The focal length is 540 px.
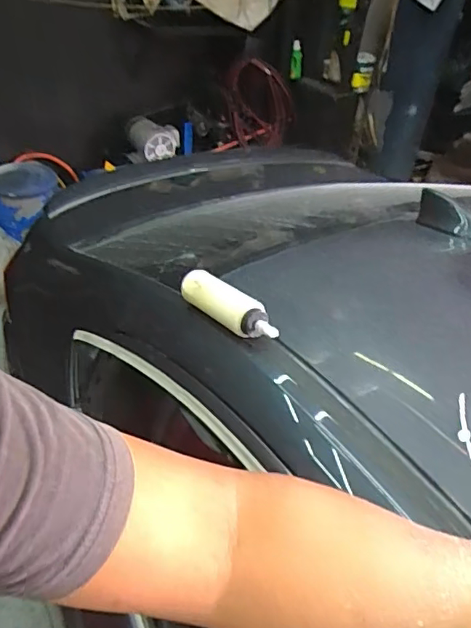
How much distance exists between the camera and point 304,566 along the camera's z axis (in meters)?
0.34

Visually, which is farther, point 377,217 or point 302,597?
point 377,217

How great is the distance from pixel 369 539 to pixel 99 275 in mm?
1081

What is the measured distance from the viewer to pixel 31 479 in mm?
261

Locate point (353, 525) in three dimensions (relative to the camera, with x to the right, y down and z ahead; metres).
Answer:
(0.077, 0.138, 0.359)

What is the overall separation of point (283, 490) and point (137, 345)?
61.2cm

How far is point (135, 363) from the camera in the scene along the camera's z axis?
925mm

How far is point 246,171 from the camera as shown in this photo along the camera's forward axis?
225.1cm

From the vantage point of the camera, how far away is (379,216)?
1202 mm

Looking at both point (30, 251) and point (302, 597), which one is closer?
point (302, 597)

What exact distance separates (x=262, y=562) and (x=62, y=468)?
0.455 feet

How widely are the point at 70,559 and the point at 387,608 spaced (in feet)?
0.62

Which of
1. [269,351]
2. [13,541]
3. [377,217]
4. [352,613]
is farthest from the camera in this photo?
[377,217]

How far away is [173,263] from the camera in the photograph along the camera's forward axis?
1.11 meters

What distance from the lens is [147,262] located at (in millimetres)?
1156

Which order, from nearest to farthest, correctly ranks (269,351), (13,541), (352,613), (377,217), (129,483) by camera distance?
(13,541) < (129,483) < (352,613) < (269,351) < (377,217)

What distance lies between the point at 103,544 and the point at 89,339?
0.84 meters

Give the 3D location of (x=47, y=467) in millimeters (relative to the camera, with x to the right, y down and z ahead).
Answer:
(-93, 76, 269)

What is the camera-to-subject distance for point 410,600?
335mm

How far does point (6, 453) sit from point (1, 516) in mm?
28

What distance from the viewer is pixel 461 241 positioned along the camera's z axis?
103.4 centimetres

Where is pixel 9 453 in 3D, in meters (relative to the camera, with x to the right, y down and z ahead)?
(-0.107, 0.066, 0.257)

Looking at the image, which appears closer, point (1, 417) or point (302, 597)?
point (1, 417)
